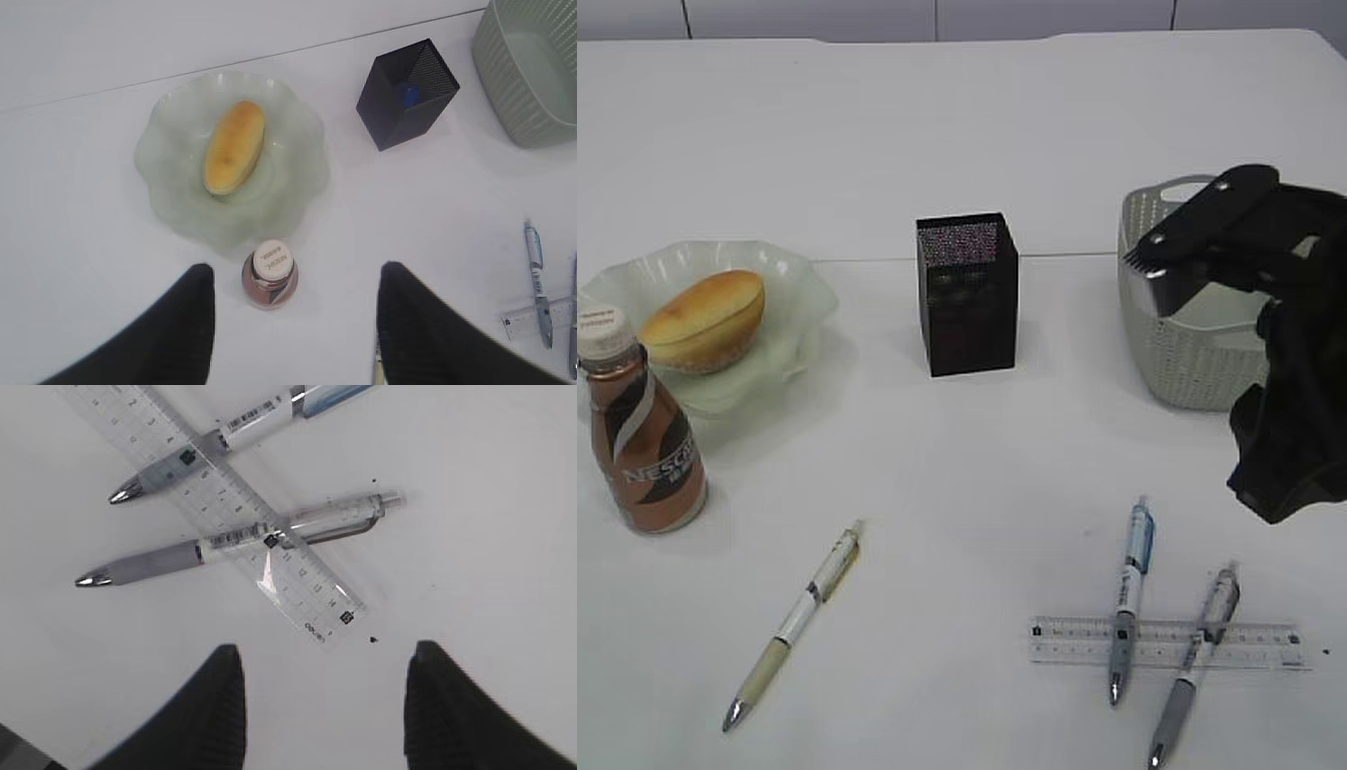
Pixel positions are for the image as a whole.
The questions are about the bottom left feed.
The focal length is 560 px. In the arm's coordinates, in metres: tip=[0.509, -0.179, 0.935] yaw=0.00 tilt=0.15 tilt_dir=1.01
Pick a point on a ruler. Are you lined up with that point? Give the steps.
Ruler: pixel (214, 493)
Where the gripper would land: (292, 506)
Error right in the picture ≈ -0.034 m
Error up in the picture ≈ 0.008 m
Picture right, in the arm's axes = (cos(yaw), sin(yaw)) = (cos(0.00), sin(0.00)) = (1.000, 0.000)
Picture up, in the arm's axes = (-sin(yaw), cos(yaw)) = (0.000, 1.000)
Move = error right × picture right + error up × picture up = -0.034 × (1.000, 0.000) + 0.008 × (0.000, 1.000) = (-0.034, 0.008) m
New position = tip + move = (0.509, -0.179) + (-0.034, 0.008) = (0.475, -0.171) m
Distance to move = √((-0.034)² + 0.008²) = 0.035 m
Lined up (within 0.02 m)? 0.035 ≥ 0.02, so no
